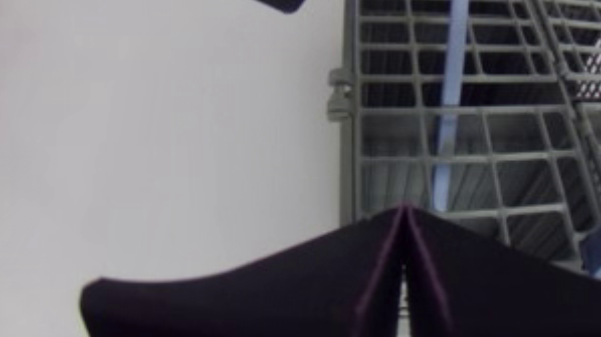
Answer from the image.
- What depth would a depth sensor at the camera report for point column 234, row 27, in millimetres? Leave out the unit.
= 336
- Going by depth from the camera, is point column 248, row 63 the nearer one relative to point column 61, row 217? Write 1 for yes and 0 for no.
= 0
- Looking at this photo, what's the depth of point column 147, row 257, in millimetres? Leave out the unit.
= 248
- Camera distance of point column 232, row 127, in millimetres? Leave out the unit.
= 288
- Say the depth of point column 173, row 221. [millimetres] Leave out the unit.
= 258
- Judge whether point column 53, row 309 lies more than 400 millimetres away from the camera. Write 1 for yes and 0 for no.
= 0
